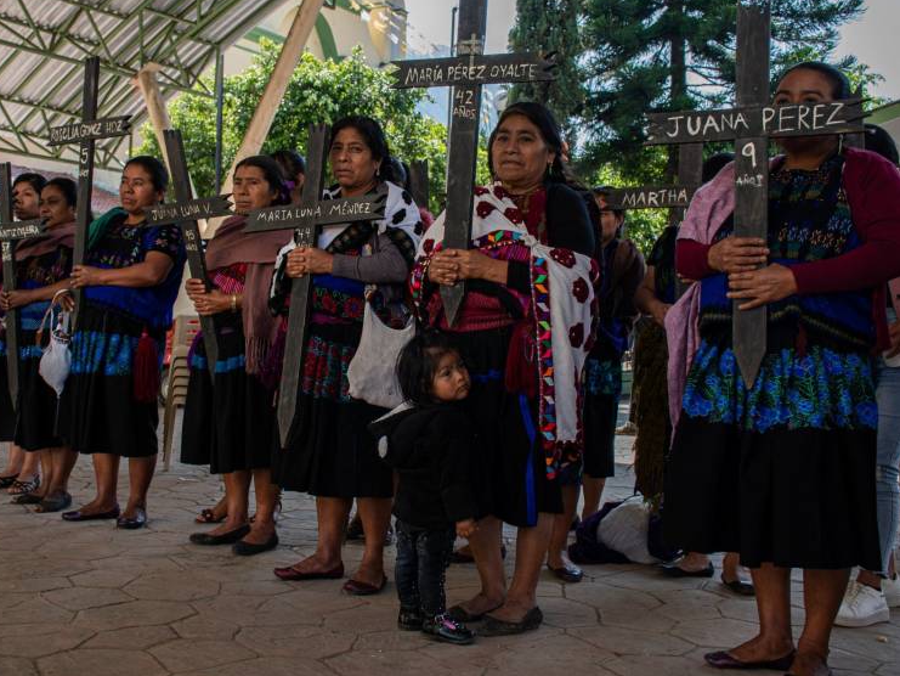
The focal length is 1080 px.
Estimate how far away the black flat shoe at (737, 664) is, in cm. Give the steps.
Edges: (703, 658), (792, 662)
Physical size across the view ≈ 26.6 cm
Size in pixels = √((792 - 703)² + (662 - 658)²) = 89 px
Depth = focal length · physical size / size in pixels = 1080 · 26.6 / 89 = 322.8 cm
